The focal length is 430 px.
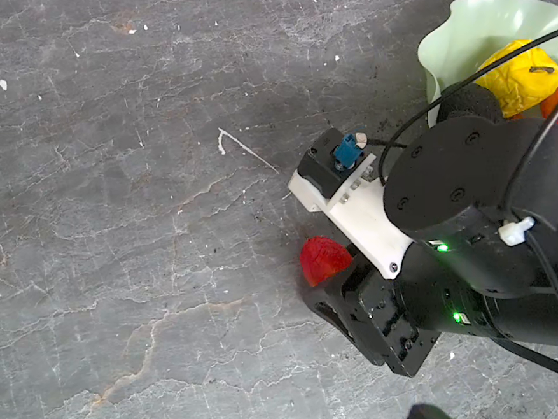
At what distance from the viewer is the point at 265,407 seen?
1.167ft

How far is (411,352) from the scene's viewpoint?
0.973 ft

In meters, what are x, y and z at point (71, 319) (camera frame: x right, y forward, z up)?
(-0.166, 0.318, -0.082)

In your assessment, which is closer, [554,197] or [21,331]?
[554,197]

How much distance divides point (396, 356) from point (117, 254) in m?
0.219

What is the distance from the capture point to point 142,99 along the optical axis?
37.8 cm

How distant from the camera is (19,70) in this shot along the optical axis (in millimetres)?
345

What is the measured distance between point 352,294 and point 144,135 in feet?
0.713

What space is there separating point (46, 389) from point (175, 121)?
9.26 inches

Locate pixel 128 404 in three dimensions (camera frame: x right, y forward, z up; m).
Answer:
(-0.118, 0.320, -0.142)

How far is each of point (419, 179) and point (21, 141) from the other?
0.311m

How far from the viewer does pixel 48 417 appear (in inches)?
11.74

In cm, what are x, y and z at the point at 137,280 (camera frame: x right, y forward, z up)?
(-11.9, 34.2, -5.5)

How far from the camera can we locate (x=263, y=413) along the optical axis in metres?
0.354

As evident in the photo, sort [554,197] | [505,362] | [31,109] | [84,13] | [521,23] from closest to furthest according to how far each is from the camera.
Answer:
[554,197] → [31,109] → [84,13] → [505,362] → [521,23]

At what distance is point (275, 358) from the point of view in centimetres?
36.7

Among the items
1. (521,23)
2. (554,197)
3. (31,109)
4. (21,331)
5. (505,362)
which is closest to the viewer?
(554,197)

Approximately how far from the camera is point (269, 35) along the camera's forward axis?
43.9 cm

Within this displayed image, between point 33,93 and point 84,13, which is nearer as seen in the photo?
point 33,93

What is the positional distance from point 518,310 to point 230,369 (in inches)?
8.21

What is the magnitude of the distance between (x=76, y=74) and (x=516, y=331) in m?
0.368

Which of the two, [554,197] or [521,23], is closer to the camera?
[554,197]

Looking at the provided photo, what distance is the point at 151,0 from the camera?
40.4 centimetres
